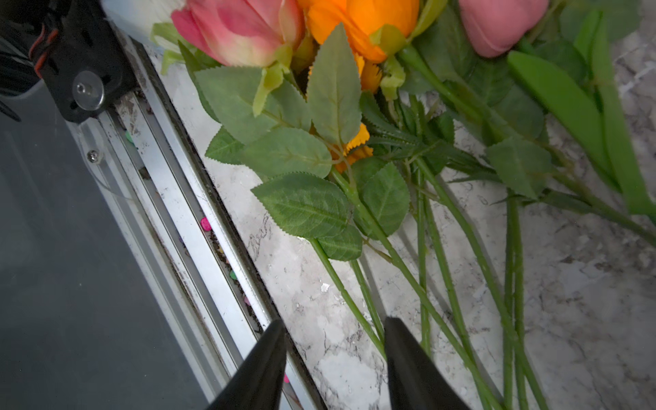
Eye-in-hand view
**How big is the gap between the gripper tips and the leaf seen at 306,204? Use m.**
0.073 metres.

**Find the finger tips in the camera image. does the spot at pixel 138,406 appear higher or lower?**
Lower.

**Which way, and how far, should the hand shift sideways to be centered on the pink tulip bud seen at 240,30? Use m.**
Left 0.042 metres.

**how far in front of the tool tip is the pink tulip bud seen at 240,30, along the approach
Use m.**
0.064 metres.

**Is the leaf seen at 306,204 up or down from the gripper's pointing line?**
Up.

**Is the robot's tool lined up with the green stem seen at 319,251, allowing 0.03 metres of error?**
Yes.

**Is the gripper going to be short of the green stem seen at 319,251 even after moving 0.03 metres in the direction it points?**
Yes.

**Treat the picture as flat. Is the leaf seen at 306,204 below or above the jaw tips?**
Above.

